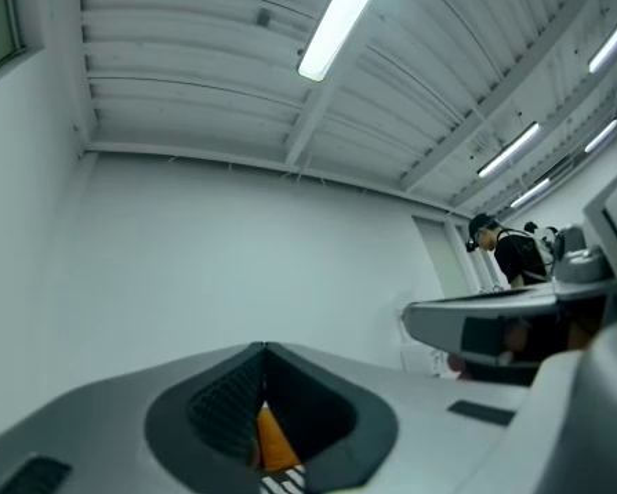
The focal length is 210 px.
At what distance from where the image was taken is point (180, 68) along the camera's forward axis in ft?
3.436

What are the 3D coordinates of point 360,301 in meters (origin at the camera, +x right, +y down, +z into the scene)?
(0.501, 0.511, 1.956)

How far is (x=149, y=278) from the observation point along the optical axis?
1132 millimetres

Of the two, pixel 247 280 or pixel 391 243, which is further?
pixel 391 243

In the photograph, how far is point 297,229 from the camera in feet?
6.438

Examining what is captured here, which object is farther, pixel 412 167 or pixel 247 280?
pixel 412 167

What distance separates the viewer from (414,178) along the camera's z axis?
9.587 ft

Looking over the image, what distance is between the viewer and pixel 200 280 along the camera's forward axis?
131.3 cm

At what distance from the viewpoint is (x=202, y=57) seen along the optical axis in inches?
41.11

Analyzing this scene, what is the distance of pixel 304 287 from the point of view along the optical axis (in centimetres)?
171.6

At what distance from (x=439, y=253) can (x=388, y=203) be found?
1552mm

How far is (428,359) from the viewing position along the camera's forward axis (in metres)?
1.639

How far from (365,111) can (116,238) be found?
97.66 inches

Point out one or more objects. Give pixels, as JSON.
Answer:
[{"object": "blanket", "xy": [282, 493]}]

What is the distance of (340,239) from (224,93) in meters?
1.746

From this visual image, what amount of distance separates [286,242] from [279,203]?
1.416 feet

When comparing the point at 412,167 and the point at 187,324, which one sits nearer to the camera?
the point at 187,324

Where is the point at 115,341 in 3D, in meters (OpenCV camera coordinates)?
(-1.126, 0.595, 0.859)
